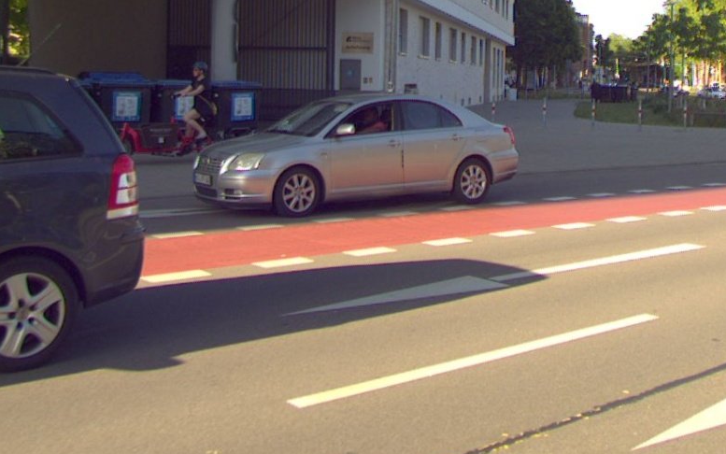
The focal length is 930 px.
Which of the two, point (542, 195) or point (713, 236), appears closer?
point (713, 236)

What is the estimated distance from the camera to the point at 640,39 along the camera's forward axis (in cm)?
6693

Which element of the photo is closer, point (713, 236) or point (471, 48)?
point (713, 236)

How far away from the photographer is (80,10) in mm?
30009

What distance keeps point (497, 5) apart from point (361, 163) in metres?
42.3

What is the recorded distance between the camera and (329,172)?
11409 millimetres

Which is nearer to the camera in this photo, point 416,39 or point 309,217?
point 309,217

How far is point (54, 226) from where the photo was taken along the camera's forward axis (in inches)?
202

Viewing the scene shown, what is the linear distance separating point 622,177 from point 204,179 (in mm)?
8045

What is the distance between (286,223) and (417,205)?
236 cm

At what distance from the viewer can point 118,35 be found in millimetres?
29672

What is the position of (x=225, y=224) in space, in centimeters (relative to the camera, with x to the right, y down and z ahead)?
(-151, -3, 1038)

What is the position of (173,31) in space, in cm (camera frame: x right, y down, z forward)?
(-599, -593, 2899)

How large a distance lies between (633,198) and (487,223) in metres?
3.55

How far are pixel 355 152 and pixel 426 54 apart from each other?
73.2 ft

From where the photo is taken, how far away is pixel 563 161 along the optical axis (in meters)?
19.4

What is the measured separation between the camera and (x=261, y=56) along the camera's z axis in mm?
28114

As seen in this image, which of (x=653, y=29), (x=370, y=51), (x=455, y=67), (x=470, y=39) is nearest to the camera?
(x=370, y=51)

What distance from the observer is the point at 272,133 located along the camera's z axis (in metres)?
11.7

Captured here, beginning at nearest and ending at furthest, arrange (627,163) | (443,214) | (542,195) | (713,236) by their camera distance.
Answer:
(713,236) < (443,214) < (542,195) < (627,163)

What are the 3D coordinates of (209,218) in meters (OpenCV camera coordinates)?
(-1.75, -0.11, 10.85)

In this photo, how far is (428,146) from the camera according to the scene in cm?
1215

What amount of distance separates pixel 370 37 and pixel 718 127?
38.7 feet
